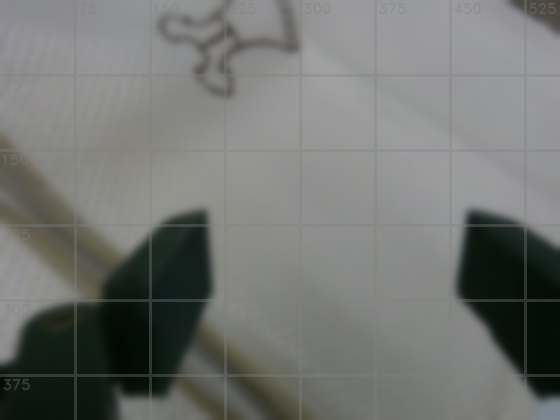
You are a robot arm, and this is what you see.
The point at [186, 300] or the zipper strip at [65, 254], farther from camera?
zipper strip at [65, 254]
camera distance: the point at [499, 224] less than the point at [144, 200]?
yes
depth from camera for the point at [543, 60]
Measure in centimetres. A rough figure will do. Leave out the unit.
28
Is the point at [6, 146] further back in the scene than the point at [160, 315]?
yes
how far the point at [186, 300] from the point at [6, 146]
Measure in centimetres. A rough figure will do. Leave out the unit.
11
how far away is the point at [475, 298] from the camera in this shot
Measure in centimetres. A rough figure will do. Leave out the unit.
9
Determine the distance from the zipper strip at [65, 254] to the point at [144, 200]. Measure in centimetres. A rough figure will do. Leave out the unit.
3
